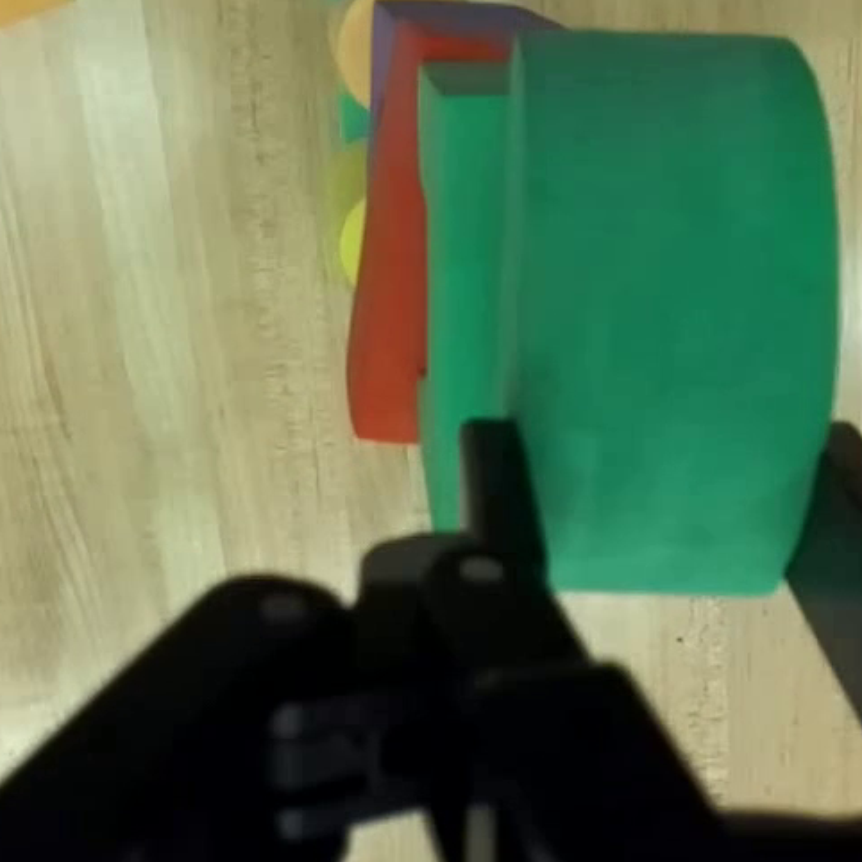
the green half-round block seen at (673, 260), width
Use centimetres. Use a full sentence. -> The width across the green half-round block seen at (673, 260) works out to 4.0 cm.
